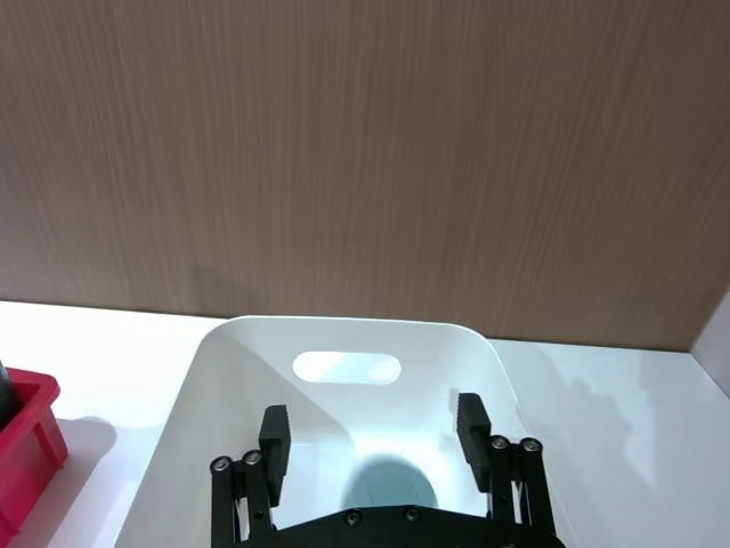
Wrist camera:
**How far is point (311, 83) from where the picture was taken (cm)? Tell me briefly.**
Close to 36.0 centimetres.

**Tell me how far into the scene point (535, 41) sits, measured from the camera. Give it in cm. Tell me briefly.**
About 33.8 centimetres.

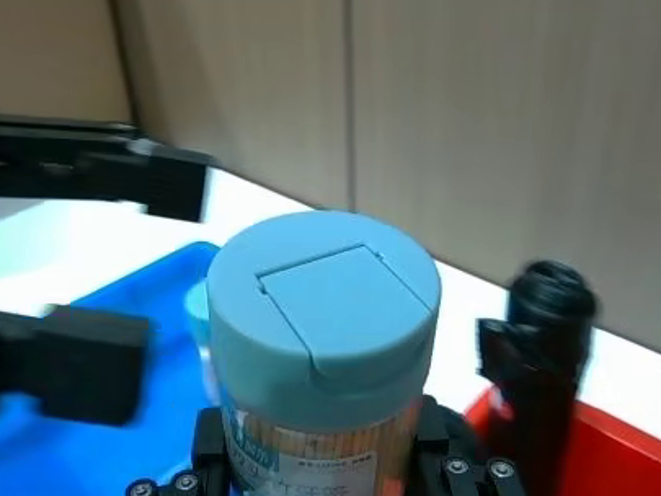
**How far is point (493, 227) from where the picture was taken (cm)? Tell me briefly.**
Close to 55.1 centimetres.

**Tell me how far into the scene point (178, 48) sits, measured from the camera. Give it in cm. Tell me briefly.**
About 74.9 centimetres.

